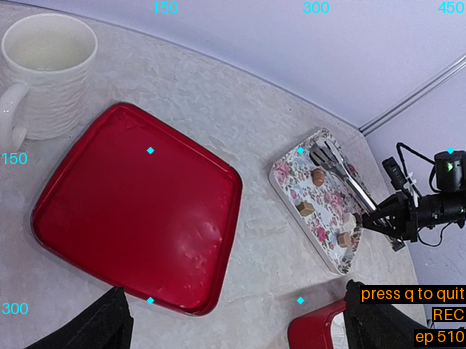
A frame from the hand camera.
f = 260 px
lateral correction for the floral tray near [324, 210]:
15.7 cm to the right
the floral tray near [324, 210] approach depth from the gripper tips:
29.2 cm
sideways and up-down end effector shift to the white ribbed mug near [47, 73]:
13.9 cm to the left, 9.1 cm up
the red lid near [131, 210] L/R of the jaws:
Left
